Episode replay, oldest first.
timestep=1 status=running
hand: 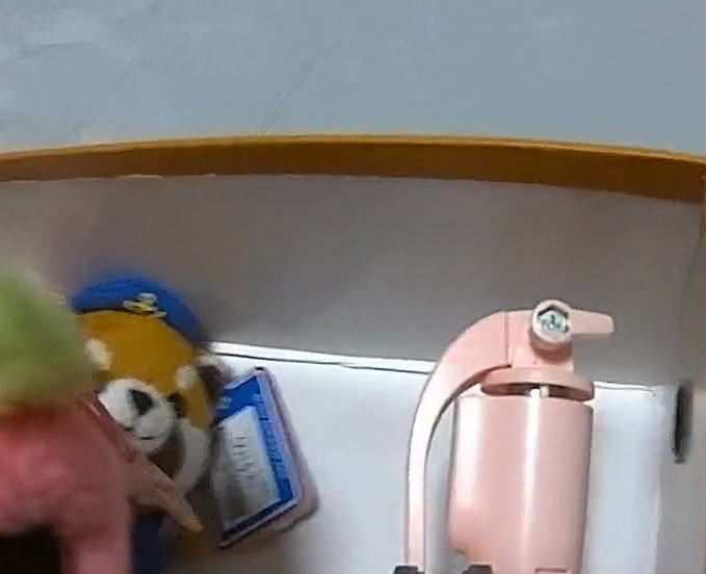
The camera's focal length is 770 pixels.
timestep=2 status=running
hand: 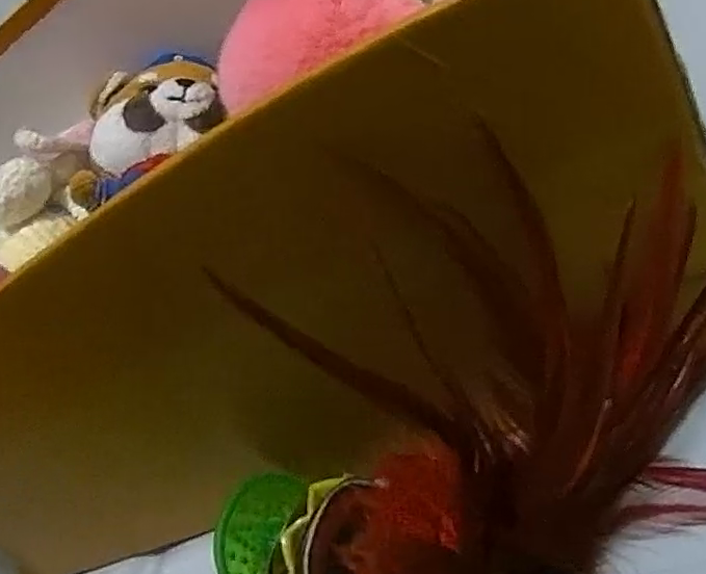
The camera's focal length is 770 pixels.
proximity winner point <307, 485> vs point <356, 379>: point <356, 379>
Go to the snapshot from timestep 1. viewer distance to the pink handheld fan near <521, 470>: 13.6cm
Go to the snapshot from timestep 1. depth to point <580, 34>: 36.9cm
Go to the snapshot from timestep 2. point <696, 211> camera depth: 13.4cm
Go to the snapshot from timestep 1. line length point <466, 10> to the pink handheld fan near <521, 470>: 31.7cm
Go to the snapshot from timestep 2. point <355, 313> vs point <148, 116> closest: point <355, 313>
